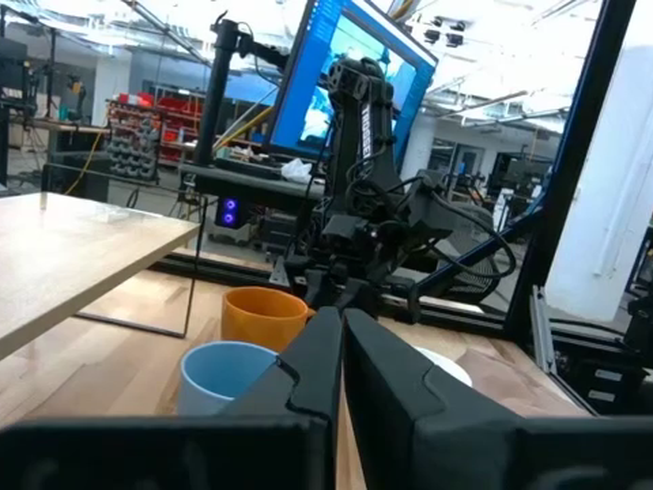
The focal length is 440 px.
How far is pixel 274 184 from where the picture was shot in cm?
113.5

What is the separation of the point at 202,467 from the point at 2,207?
47.4 centimetres

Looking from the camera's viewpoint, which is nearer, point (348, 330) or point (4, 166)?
point (348, 330)

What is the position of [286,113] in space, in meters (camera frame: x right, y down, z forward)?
(-0.096, -0.309, 1.038)

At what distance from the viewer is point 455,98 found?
460.4 centimetres

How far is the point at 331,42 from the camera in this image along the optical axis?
104.9cm

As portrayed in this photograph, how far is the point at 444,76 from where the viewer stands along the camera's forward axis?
4531 mm

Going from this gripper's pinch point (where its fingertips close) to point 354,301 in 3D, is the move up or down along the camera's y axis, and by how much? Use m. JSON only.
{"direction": "down", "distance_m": 0.043}

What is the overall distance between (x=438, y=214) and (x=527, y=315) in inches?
14.41

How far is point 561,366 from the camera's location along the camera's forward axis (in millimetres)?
781

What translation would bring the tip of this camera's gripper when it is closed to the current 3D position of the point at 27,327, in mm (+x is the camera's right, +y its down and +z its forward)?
(-155, 22, 103)

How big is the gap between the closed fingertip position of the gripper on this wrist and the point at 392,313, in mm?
665

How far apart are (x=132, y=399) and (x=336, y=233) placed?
0.884ft

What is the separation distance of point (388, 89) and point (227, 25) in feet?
2.09

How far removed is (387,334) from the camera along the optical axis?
8.8cm

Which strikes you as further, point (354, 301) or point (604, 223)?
point (604, 223)

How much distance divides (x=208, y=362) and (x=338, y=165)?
416mm

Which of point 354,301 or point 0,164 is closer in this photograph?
point 354,301

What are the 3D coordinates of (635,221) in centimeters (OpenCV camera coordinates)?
(244.0, -18.7, 359.8)

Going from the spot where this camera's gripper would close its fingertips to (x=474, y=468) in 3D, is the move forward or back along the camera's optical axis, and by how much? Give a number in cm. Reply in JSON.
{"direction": "back", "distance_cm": 6.7}

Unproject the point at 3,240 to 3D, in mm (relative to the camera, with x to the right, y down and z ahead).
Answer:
(-244, -4, 316)

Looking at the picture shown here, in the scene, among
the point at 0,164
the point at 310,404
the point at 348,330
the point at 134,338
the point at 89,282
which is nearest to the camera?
the point at 310,404

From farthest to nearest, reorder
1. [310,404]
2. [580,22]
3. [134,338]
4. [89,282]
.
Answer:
[580,22]
[134,338]
[89,282]
[310,404]

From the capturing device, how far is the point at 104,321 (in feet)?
1.63

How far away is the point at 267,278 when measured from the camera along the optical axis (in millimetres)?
781

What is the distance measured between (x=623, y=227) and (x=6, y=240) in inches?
164.69

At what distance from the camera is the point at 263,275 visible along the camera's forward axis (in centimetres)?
78.4
